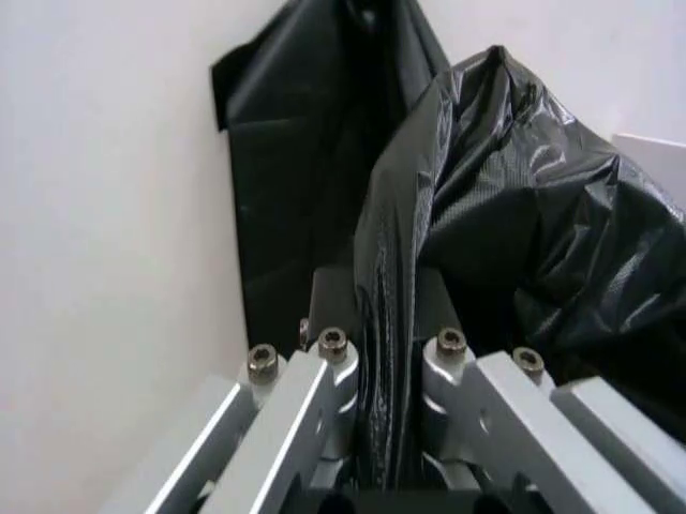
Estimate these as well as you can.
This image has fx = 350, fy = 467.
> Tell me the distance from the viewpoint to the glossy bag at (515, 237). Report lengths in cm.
The glossy bag at (515, 237) lies at roughly 14cm from the camera.
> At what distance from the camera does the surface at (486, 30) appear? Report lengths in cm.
The surface at (486, 30) appears at a camera distance of 45cm.
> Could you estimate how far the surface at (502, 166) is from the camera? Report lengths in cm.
The range from the camera to the surface at (502, 166) is 13cm.
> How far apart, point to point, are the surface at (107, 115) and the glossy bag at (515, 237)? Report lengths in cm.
The estimated distance from the glossy bag at (515, 237) to the surface at (107, 115) is 35cm.
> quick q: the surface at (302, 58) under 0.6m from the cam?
yes
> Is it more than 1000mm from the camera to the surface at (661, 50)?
no
